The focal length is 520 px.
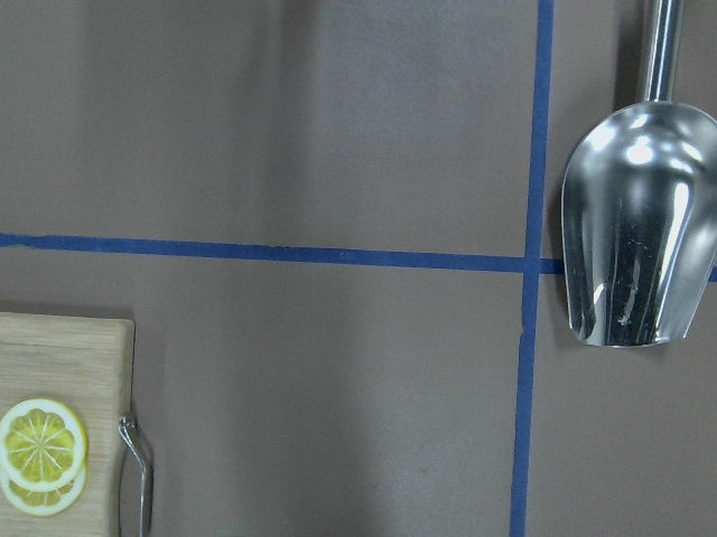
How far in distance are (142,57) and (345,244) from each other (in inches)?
7.24

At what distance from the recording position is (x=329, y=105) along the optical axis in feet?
1.105

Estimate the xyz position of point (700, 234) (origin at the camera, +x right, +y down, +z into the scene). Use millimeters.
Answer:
(192, -18, 291)

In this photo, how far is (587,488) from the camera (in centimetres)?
32.8

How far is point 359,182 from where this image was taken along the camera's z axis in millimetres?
336

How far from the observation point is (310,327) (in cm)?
33.8

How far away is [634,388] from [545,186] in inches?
5.50

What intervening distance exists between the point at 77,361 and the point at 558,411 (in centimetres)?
30.7

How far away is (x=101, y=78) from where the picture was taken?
34.5 centimetres

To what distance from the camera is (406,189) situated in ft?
1.096

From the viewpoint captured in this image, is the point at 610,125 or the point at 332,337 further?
the point at 332,337

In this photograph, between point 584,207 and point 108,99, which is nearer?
point 584,207

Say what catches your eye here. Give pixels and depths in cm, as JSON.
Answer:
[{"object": "metal scoop", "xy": [638, 224], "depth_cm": 29.6}]

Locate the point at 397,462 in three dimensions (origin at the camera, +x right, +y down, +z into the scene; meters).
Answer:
(0.024, 0.127, 0.335)

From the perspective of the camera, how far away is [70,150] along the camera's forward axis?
0.347 m

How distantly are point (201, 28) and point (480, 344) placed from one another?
0.905 ft

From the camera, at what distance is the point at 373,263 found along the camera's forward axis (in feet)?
1.101
